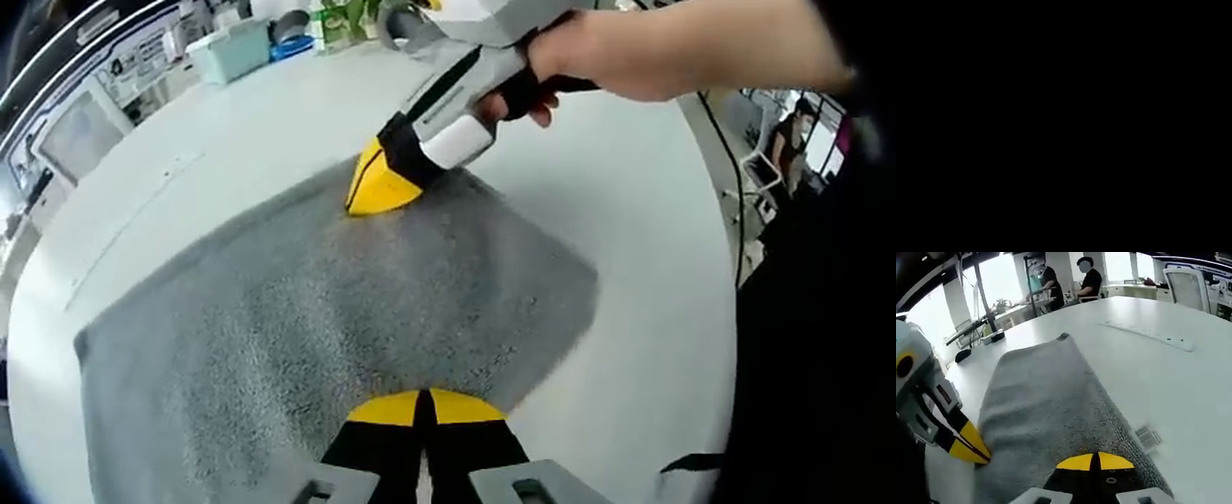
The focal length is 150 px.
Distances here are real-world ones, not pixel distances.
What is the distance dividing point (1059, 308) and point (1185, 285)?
205.5 centimetres

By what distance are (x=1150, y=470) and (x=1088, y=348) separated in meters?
0.248

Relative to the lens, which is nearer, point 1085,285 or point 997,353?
point 997,353

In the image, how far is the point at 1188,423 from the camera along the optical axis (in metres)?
0.109

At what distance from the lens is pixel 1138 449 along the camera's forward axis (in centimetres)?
10.4

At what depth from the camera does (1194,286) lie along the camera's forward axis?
0.493 meters

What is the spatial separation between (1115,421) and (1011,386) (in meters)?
0.174

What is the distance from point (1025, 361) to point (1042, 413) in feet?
0.498

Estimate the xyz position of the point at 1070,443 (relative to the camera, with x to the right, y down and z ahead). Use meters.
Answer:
(0.004, 0.062, 0.131)

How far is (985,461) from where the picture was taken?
0.420 ft

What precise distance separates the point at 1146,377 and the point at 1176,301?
46.91 inches

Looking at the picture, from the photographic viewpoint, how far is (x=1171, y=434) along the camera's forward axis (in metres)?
0.109

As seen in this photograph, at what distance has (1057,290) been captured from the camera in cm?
219.6

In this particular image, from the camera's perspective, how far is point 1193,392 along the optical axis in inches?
5.37

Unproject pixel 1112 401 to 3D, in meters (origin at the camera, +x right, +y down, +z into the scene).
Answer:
(0.059, 0.028, 0.169)

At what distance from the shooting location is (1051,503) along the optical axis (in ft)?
0.161

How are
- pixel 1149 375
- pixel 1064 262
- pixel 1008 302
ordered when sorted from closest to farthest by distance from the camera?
pixel 1149 375
pixel 1008 302
pixel 1064 262

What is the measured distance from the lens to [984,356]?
0.473 metres

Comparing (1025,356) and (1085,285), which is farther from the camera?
(1085,285)

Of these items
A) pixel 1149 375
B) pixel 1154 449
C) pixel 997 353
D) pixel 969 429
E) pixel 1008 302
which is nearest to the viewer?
pixel 1154 449

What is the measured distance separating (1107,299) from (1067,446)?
96.1cm

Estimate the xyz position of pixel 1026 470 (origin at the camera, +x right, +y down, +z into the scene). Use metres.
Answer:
(-0.041, 0.087, 0.119)

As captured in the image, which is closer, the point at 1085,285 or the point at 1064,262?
the point at 1085,285
